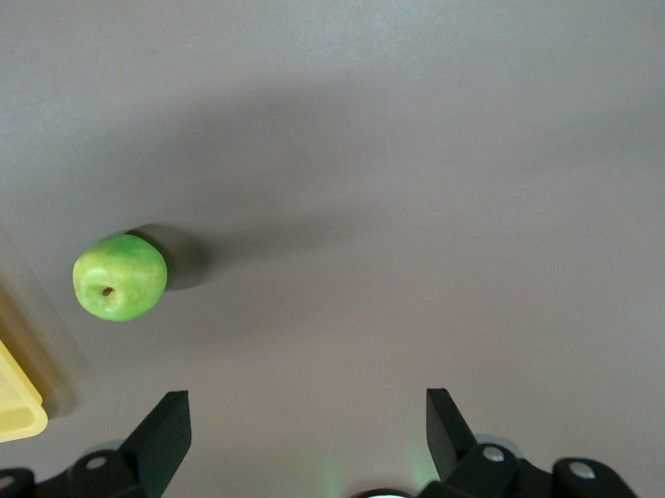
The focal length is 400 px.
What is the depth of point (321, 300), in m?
0.458
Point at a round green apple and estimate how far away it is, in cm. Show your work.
Location: (121, 274)
Edges: (101, 240), (139, 316)
Span in the image = √((139 − 101)² + (316 − 240)²) = 85 px
Actual span ≈ 7.9 cm
Distance = focal length × actual span ÷ span in the image = 400 × 7.9 ÷ 85 = 37.2 cm
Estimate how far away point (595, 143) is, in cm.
38.8
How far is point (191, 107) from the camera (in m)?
0.364
